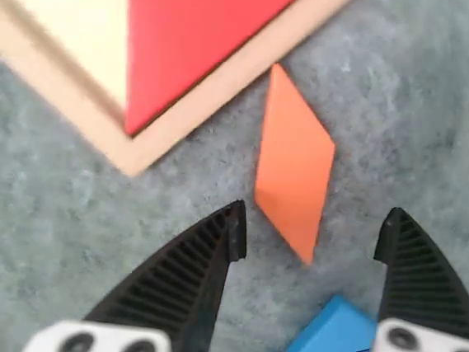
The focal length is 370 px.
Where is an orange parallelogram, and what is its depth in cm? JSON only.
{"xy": [293, 172], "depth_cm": 13.2}
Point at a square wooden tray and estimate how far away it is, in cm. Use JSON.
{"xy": [248, 68], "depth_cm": 12.2}
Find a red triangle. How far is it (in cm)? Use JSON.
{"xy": [206, 14], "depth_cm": 11.4}
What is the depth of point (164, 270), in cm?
9.2
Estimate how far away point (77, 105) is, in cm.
11.6
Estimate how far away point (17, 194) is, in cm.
12.7
